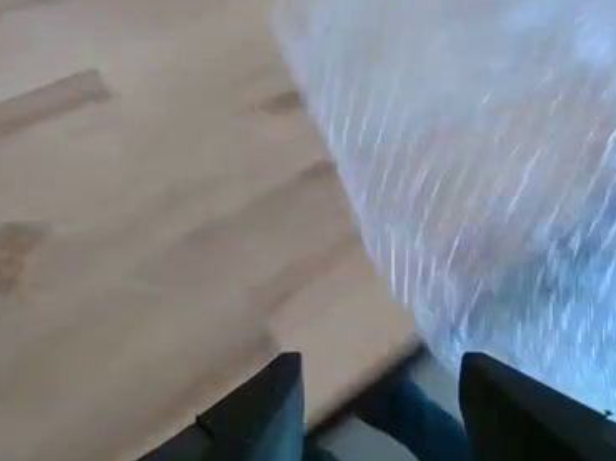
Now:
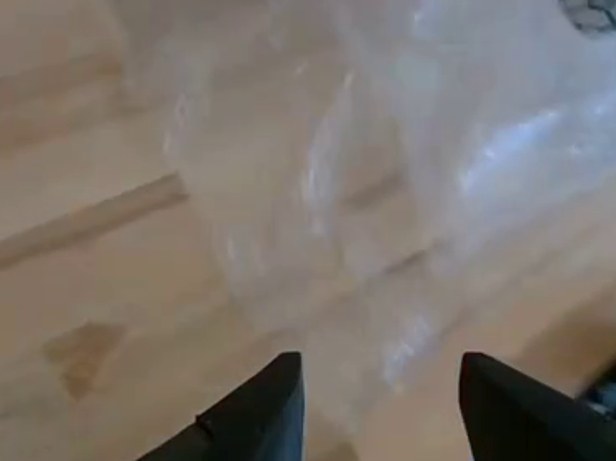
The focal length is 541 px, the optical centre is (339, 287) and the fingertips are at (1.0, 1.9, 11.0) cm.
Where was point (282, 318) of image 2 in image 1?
[202, 218]
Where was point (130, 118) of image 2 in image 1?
[36, 8]
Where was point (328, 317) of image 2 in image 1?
[247, 216]
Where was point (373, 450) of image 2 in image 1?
[292, 335]
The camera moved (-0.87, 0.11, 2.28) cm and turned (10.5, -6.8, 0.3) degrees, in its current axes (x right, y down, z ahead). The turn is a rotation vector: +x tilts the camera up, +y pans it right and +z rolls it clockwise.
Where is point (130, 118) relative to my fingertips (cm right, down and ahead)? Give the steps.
Match in image 1: (36, 8)
Lens distortion: small, but the shift is too small to rely on once the turn is undone
Depth by eye ≈ 23.2 cm
Right of the camera = (x - centre x) · depth / focal length = (130 - 339) · 23.2 / 541 = -9.0 cm
Down from the camera = (y - centre y) · depth / focal length = (118 - 287) · 23.2 / 541 = -7.2 cm
From the fingertips = (right, down, depth) - fingertips = (-9.0, -7.2, 23.2) - (1.0, 1.9, 11.0) = (-10.0, -9.1, 12.2) cm
Between the fingers? no
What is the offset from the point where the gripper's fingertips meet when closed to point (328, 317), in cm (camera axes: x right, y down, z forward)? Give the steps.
Match in image 1: (247, 216)
Lens distortion: small
With the camera's turn undone = (247, 216) rotated by (-10.5, 6.8, -0.3) degrees = (313, 316)
Shift in x = 313 - 328 = -15 px
Pixels from centre = 313 - 339 = -26 px
Depth = (focal length · move right - pixels from centre · move ahead) / shift = (541 · (-0.87) - (-26) · 2.28) / (-15) = (-470.67 - (-59.28)) / (-15) = -411.39 / (-15) = 27.4 cm
Right of the camera = (x - centre x) · depth / focal length = (328 - 339) · 27.4 / 541 = -0.6 cm
Down from the camera = (y - centre y) · depth / focal length = (317 - 287) · 27.4 / 541 = 1.5 cm
From the fingertips = (right, down, depth) - fingertips = (-0.6, 1.5, 27.4) - (1.0, 1.9, 11.0) = (-1.6, -0.4, 16.4) cm
Between the fingers? no
